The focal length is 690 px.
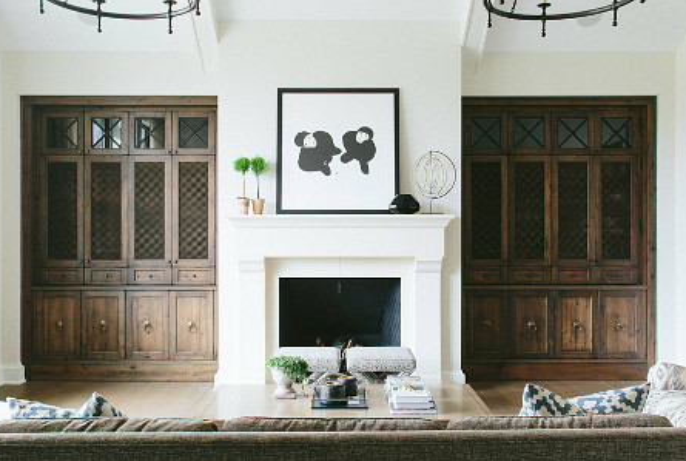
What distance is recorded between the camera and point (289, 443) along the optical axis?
1.80 meters

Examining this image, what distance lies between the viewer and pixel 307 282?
589 cm

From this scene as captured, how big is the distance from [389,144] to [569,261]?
6.48 ft

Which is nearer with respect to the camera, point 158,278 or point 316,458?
point 316,458

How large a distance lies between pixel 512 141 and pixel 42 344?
459 cm

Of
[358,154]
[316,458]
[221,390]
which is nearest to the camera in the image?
[316,458]

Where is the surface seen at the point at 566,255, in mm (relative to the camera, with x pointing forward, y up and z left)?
(6199, -223, -2013)

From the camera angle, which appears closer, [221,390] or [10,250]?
[221,390]

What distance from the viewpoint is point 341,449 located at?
1.80 metres

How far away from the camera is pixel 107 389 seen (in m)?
5.81

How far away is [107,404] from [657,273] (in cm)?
523

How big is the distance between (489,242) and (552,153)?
0.98m

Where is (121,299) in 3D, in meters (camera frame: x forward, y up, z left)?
(6.08, -0.61, 1.96)

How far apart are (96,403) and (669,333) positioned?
5335 mm

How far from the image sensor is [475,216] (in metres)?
6.21

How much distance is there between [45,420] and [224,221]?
3881 mm

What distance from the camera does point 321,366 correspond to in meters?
4.87

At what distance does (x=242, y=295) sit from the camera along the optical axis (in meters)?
5.66

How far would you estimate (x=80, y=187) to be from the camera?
612cm

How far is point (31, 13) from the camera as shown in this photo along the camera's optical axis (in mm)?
5733

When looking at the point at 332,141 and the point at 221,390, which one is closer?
the point at 221,390

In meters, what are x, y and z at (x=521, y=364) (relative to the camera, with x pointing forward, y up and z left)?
(6.16, -1.20, -1.60)

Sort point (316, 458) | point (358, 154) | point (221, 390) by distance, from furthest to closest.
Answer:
point (358, 154) → point (221, 390) → point (316, 458)
